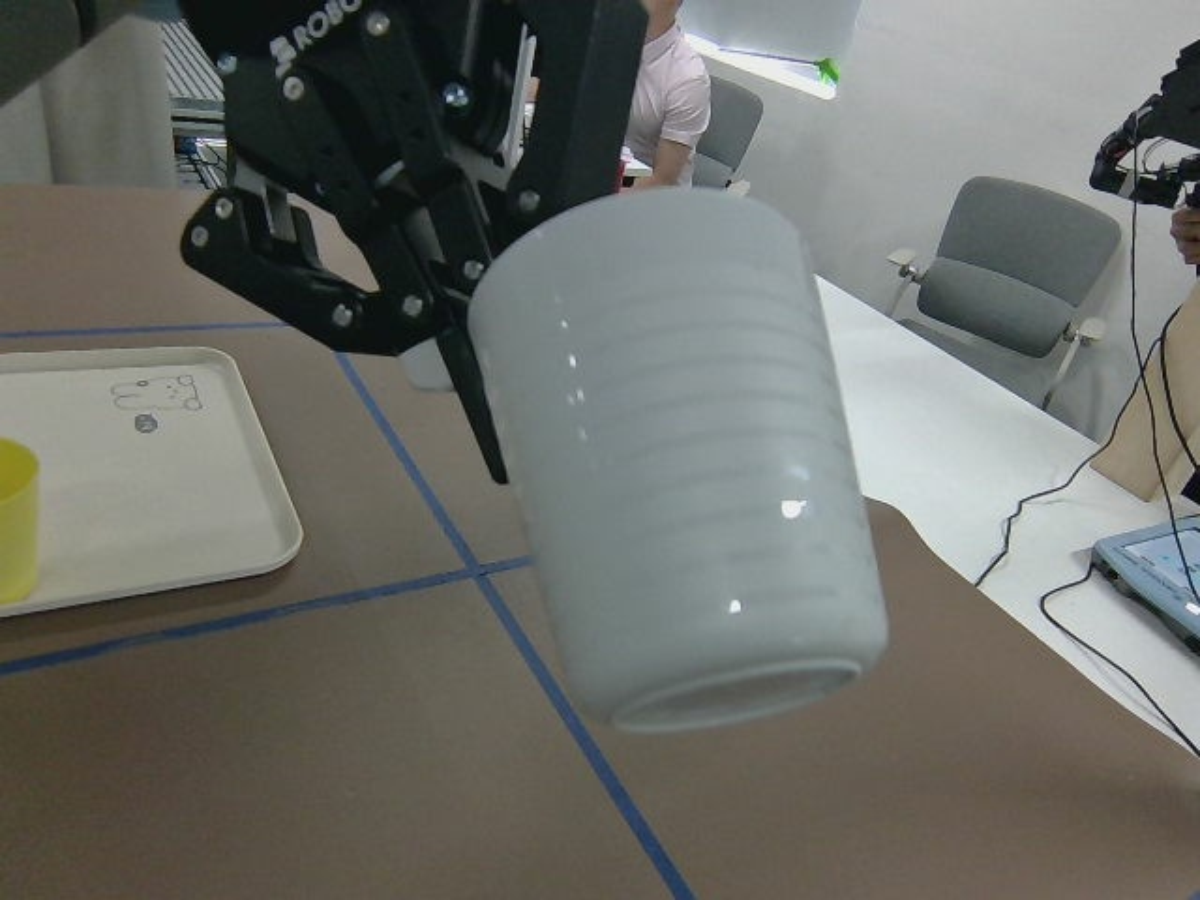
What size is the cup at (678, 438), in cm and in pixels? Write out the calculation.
Actual span ≈ 11.6 cm
Edges: (613, 197), (753, 717)
Apparent span = √((753 - 613)² + (717 - 197)²) = 539 px
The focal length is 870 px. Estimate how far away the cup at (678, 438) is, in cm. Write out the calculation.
Depth = focal length · actual span / apparent span = 870 · 11.6 / 539 = 18.7 cm
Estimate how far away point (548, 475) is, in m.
0.186
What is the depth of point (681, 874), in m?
0.457
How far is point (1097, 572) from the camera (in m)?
1.002
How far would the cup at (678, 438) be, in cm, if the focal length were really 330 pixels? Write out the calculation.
Depth = focal length · actual span / apparent span = 330 · 11.6 / 539 = 7.1 cm
